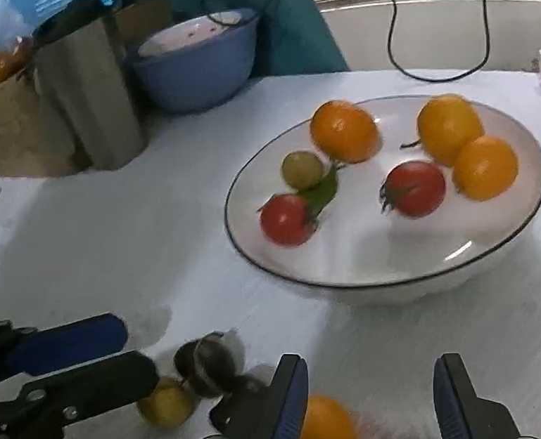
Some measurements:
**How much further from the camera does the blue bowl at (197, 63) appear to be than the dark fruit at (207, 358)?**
My estimate is 22.9 centimeters.

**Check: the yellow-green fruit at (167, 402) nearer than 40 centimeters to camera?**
Yes

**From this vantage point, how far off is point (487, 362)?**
Its depth is about 14.9 centimeters.

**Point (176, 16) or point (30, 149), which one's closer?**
Should be point (30, 149).

